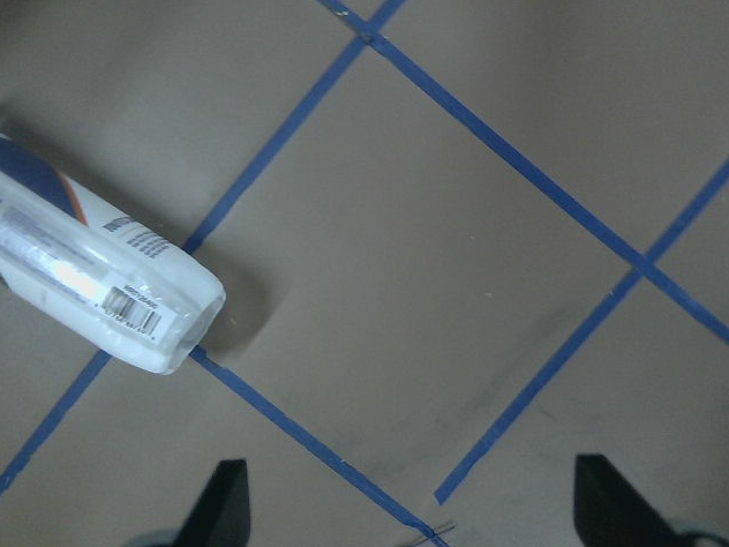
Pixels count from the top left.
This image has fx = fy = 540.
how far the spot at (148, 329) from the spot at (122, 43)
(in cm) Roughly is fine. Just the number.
20
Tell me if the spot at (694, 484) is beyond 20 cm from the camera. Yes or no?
Yes.
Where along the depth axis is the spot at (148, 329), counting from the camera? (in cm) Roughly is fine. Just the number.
29
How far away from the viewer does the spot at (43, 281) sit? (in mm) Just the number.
294
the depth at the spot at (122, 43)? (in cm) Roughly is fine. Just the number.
35
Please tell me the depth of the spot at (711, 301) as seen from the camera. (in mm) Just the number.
362
